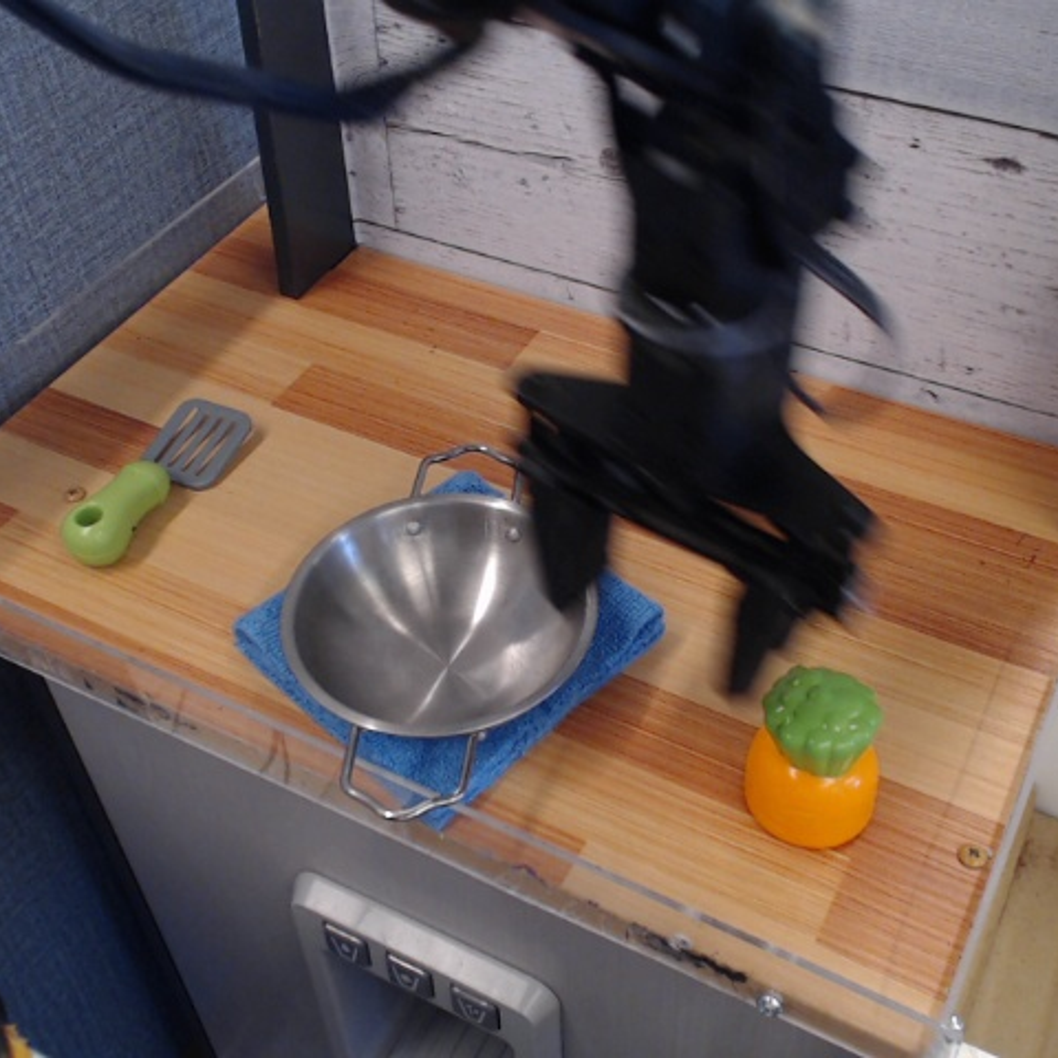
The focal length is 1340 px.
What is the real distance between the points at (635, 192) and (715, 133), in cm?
2.4
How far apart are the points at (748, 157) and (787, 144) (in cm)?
2.4
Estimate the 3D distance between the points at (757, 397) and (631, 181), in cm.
6.3
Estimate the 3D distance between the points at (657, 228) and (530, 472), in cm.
8.7
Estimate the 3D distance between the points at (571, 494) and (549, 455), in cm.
1.2
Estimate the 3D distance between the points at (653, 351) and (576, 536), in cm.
7.6
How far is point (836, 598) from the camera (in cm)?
33.4
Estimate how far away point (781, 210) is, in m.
0.278
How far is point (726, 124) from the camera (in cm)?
30.3
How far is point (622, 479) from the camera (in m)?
0.360
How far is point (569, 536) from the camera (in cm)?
37.1
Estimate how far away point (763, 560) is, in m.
0.332
